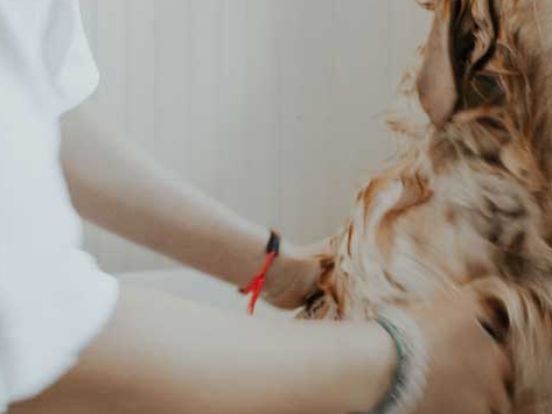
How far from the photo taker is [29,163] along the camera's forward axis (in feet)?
1.23

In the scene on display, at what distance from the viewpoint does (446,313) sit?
65 centimetres

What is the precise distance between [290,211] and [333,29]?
1.45 ft

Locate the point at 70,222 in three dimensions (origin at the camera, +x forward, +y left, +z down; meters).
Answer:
(0.41, 0.09, 0.01)

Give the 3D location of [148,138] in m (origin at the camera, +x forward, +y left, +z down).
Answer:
(2.07, 0.29, -0.16)

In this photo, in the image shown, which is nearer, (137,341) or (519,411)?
(137,341)

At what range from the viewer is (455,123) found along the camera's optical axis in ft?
2.39

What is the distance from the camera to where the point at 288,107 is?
210 centimetres

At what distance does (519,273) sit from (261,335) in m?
0.26

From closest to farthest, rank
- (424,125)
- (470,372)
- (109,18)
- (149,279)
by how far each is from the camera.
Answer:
(470,372) → (424,125) → (149,279) → (109,18)

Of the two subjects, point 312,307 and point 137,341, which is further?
point 312,307

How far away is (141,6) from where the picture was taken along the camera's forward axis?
204 centimetres

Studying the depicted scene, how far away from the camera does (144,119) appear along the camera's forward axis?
6.77 ft

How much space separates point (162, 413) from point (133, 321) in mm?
53

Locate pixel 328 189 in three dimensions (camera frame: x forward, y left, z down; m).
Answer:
(2.08, -0.12, -0.04)

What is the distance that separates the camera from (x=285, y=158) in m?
2.10

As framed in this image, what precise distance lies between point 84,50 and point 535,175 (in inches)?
17.3

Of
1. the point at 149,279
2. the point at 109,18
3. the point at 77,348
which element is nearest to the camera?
the point at 77,348

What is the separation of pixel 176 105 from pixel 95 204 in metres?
1.14

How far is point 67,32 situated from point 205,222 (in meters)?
0.29

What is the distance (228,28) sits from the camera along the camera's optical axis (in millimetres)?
2075

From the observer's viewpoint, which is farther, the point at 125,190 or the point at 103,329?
the point at 125,190

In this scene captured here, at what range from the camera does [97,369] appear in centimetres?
44
